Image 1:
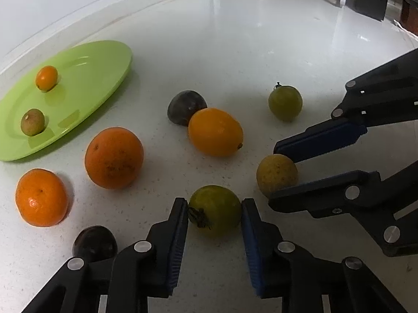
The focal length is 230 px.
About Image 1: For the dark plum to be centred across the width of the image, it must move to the right.
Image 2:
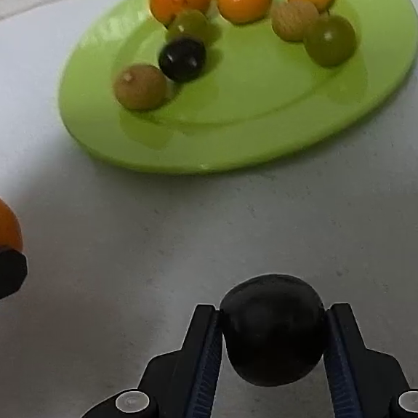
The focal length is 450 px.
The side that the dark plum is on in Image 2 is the right.
